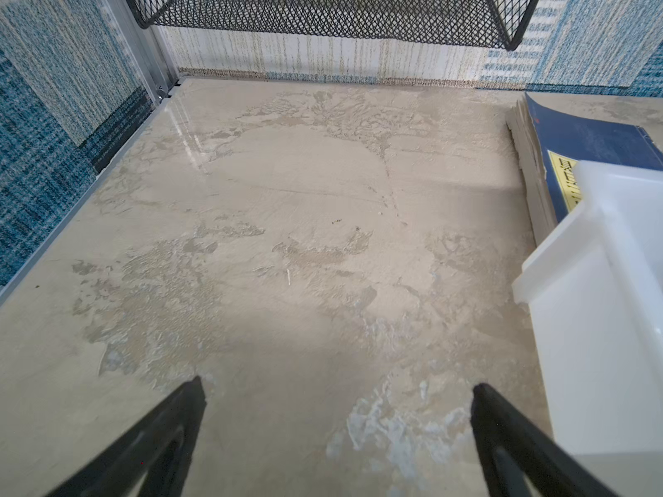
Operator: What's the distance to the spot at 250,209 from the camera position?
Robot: Looks like 23.8 cm.
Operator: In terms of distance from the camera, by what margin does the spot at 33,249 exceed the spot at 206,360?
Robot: 9.5 cm farther.
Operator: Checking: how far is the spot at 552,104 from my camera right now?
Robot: Close to 32.3 cm.
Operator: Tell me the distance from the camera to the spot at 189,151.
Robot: I'd say 28.6 cm.
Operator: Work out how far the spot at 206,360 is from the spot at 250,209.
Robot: About 11.6 cm apart.
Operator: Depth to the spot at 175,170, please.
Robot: Close to 27.1 cm.
